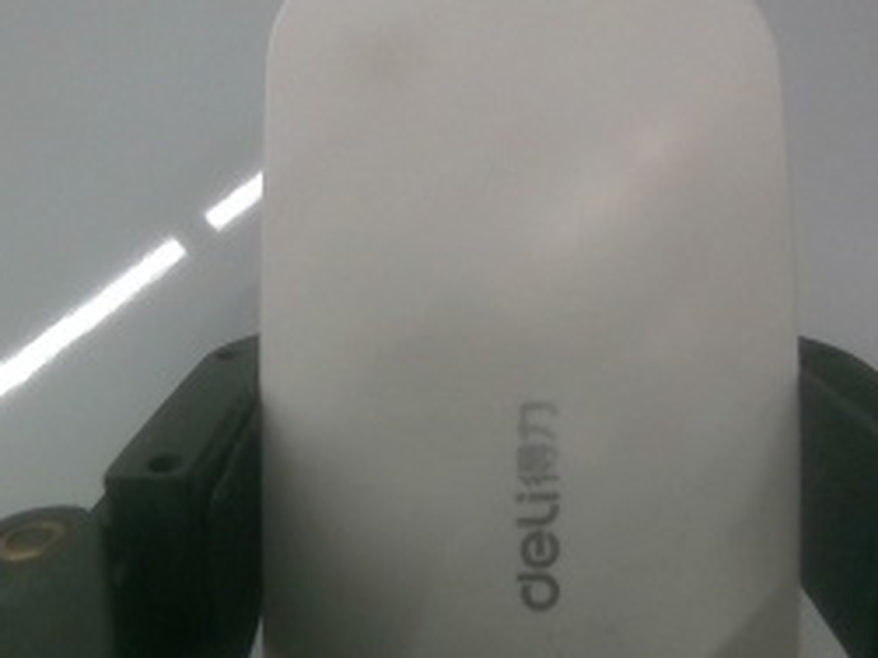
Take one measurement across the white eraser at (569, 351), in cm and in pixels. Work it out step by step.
Actual span ≈ 6.2 cm
Endpoints: (264, 355), (796, 349)
Apparent span = √((796 − 264)² + (355 − 349)²) = 532 px
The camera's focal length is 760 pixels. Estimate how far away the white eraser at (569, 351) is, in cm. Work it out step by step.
Depth = focal length × actual span ÷ apparent span = 760 × 6.2 ÷ 532 = 8.9 cm
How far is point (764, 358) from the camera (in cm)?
8.8
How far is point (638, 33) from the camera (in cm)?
9.0
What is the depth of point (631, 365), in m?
0.09
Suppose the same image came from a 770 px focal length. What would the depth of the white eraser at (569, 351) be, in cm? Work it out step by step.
Depth = focal length × actual span ÷ apparent span = 770 × 6.2 ÷ 532 = 9.0 cm
